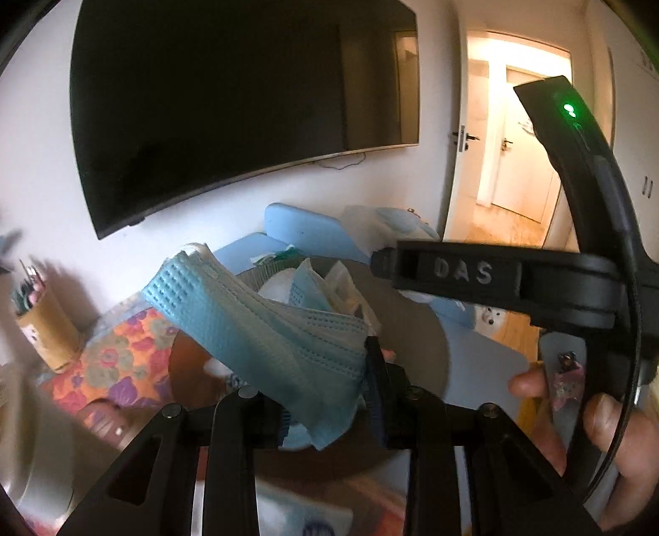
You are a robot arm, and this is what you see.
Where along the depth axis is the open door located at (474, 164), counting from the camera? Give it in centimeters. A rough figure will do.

155

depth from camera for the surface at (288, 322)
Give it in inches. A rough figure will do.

4

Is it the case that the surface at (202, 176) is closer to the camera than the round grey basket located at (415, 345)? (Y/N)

N

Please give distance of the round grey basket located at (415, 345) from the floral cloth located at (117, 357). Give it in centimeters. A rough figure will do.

39

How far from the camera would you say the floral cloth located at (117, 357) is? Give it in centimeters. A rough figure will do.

26

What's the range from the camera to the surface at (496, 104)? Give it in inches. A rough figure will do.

87

